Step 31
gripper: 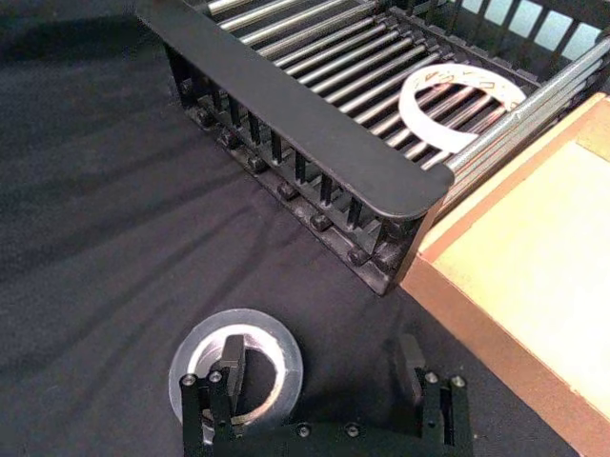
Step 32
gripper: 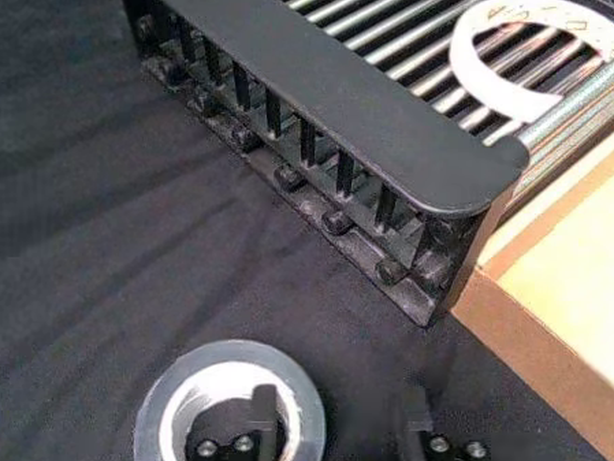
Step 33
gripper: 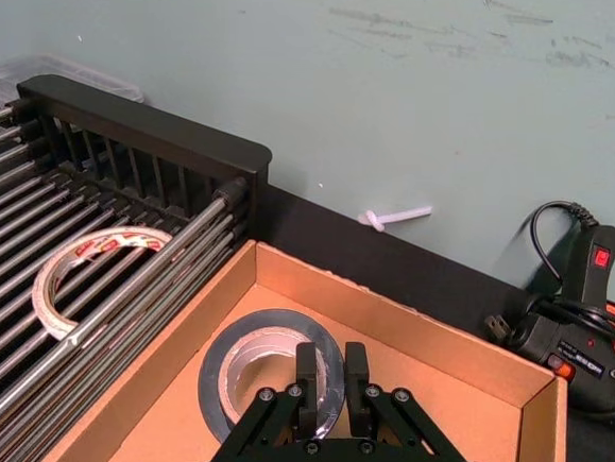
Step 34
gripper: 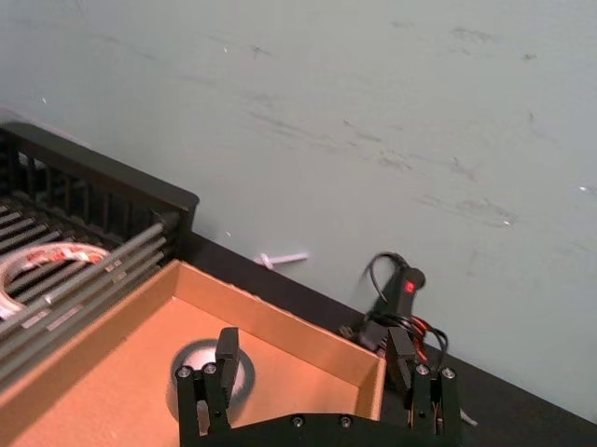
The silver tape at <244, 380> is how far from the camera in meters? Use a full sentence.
The photo places the silver tape at <244, 380> at a depth of 0.263 meters.
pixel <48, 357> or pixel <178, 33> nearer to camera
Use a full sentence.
In the depth comparison of pixel <48, 357> and pixel <178, 33>, the closer one is pixel <48, 357>.
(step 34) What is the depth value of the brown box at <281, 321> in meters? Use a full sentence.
The distance between the lens and the brown box at <281, 321> is 0.317 meters.
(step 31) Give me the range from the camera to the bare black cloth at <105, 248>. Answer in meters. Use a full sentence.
Looking through the camera, the bare black cloth at <105, 248> is about 0.228 meters away.
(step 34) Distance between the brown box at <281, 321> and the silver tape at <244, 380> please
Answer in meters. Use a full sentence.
The real-world distance between the brown box at <281, 321> and the silver tape at <244, 380> is approximately 0.066 meters.
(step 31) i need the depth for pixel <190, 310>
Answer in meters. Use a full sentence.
From the lens, pixel <190, 310> is about 0.206 meters away.
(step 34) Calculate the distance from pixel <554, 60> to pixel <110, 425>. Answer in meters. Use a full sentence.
The straight-line distance between pixel <554, 60> and pixel <110, 425> is 0.404 meters.
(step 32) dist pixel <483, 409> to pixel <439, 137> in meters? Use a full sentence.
The straight-line distance between pixel <483, 409> and pixel <439, 137> is 0.104 meters.
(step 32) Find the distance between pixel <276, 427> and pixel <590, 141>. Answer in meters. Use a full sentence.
The actual distance between pixel <276, 427> and pixel <590, 141> is close to 0.163 meters.
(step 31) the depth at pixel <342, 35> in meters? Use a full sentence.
From the lens, pixel <342, 35> is about 0.348 meters away.
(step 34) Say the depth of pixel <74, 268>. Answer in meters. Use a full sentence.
From where the picture was taken, pixel <74, 268> is about 0.319 meters away.
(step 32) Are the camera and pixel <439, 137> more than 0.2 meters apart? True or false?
False.
